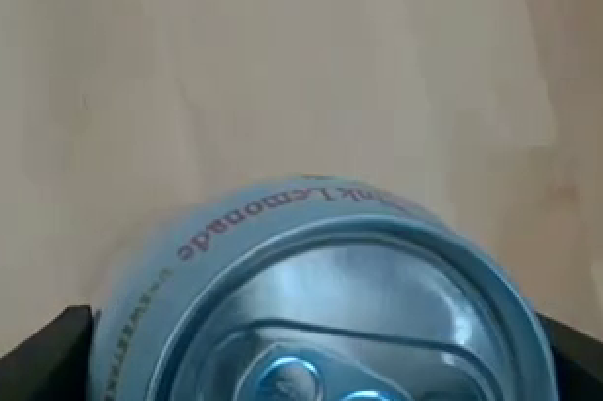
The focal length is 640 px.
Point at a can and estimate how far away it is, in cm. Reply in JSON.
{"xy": [325, 400], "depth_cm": 8.3}
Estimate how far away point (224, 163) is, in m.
0.242
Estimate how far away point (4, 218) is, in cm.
23.7
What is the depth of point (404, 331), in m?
0.084
